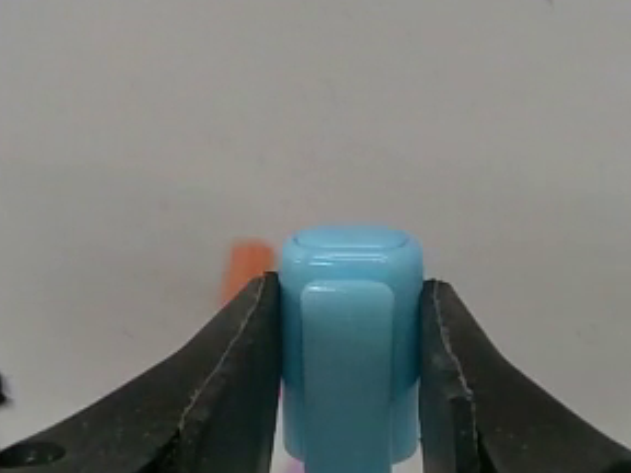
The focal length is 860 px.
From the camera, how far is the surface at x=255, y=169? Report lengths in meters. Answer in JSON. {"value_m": 0.515}
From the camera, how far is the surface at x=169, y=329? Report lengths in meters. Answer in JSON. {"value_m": 0.492}
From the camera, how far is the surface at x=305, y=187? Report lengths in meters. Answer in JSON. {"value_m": 0.498}
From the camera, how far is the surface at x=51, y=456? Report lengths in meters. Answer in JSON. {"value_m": 0.077}
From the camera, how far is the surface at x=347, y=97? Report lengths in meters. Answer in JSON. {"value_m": 0.513}
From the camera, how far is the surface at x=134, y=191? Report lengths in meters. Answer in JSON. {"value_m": 0.541}
